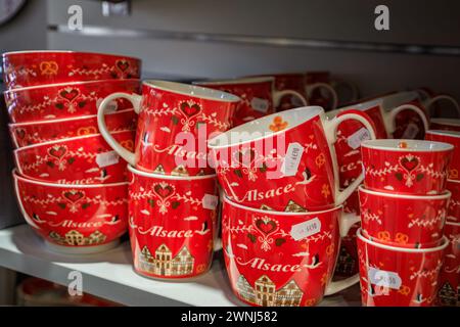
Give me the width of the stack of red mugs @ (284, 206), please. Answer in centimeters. Roughly 11 cm.
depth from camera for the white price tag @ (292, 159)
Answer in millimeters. 695 mm, roughly.
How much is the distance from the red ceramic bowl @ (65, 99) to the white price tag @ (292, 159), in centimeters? Roughly 24 cm.
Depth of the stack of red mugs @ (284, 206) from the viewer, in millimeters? 705 mm.
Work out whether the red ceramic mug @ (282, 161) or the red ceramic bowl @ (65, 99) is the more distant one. The more distant is the red ceramic bowl.
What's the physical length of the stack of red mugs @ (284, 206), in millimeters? 159 mm end to end.
